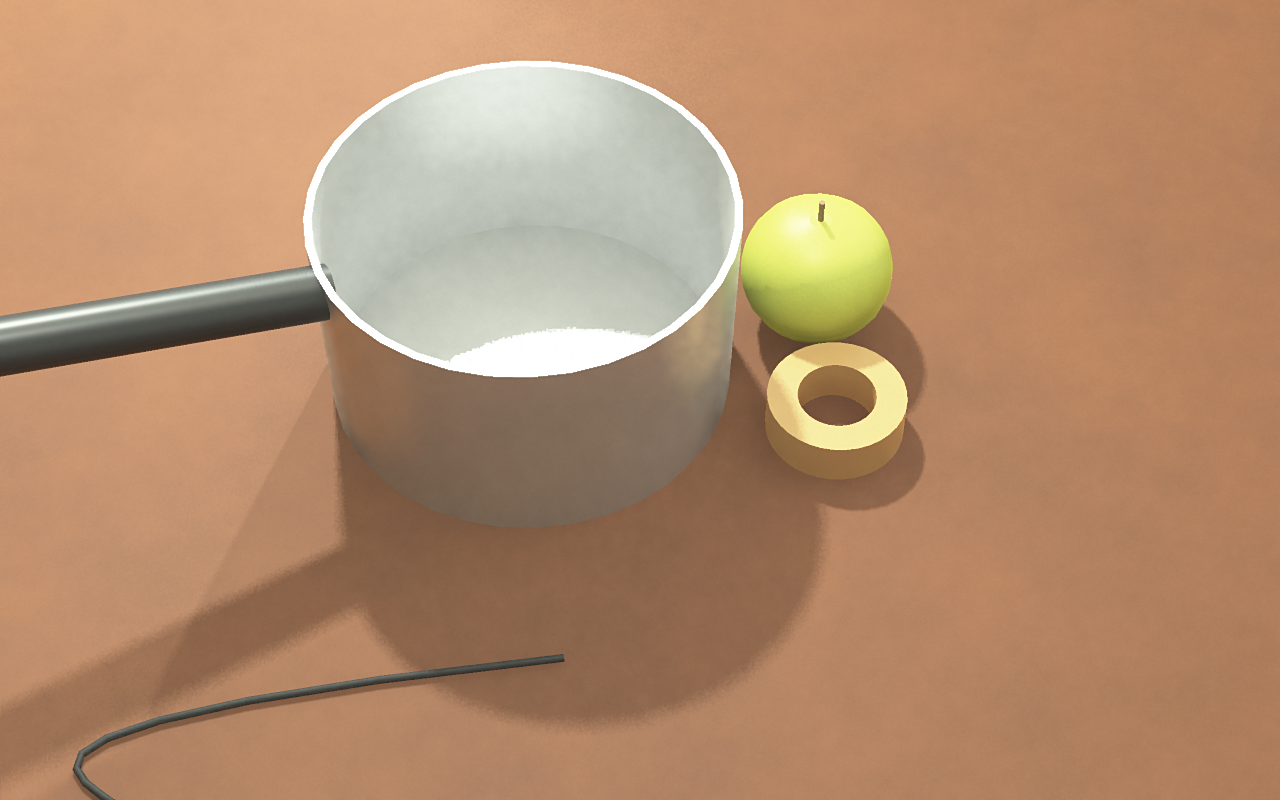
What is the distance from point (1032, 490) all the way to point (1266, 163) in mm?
223

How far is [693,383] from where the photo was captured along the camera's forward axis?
3.121ft

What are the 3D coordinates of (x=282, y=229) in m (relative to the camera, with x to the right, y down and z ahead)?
(-0.156, -0.075, 1.076)

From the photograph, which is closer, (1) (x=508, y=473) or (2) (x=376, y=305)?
(1) (x=508, y=473)

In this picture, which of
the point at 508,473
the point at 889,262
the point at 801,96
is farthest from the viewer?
the point at 801,96

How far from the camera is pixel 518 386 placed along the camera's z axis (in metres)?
0.90

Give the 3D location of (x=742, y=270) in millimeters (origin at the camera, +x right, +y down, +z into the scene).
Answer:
(42, -54, 1018)

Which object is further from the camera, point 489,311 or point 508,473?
point 489,311

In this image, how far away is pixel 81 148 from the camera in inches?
43.62

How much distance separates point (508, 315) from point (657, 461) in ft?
0.36

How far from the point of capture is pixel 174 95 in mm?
1130

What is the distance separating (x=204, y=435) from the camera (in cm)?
100.2

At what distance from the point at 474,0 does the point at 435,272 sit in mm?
181

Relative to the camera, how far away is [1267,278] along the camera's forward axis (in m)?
1.06

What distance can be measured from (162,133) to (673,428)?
12.06 inches

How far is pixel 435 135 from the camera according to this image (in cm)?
101.8

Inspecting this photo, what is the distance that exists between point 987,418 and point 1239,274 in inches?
5.56

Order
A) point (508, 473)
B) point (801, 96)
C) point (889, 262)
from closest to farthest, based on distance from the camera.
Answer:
point (508, 473) → point (889, 262) → point (801, 96)

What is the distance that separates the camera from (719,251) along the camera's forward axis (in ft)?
3.29

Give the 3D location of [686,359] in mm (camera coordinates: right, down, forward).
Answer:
(18, -15, 934)

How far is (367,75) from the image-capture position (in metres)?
1.14

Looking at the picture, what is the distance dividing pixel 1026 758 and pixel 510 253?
1.048 ft
